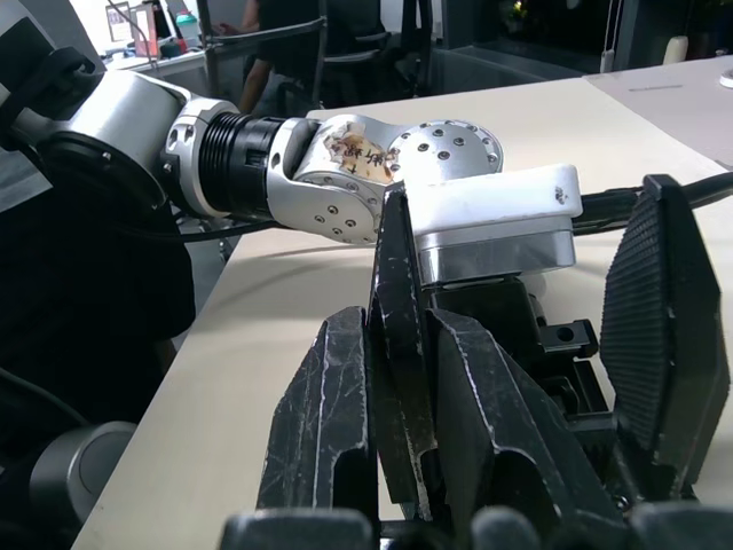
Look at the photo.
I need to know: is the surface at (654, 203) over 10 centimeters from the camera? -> Nope.
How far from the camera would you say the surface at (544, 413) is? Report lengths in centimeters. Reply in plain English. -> Relative to the camera, the surface at (544, 413) sits at a depth of 6.4 centimeters.
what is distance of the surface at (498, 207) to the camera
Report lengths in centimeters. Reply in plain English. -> The camera is separated from the surface at (498, 207) by 11.3 centimeters.
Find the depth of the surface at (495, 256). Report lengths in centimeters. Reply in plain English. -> From the lens, the surface at (495, 256) is about 11.3 centimeters away.
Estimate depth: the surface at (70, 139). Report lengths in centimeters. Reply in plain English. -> The depth of the surface at (70, 139) is 22.9 centimeters.
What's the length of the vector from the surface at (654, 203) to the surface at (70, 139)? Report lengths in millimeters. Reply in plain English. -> A string stretched from the surface at (654, 203) to the surface at (70, 139) would measure 258 millimeters.
